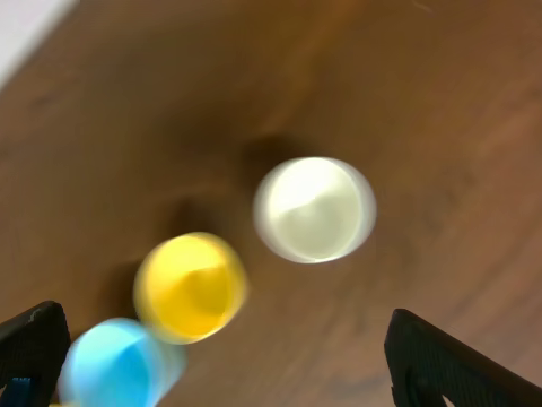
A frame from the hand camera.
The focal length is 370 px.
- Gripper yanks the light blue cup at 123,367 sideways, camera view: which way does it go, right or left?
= right
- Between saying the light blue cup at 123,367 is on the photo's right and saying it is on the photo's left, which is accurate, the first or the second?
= the second
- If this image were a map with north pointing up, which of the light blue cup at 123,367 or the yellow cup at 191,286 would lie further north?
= the yellow cup
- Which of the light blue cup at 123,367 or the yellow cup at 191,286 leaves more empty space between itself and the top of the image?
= the light blue cup
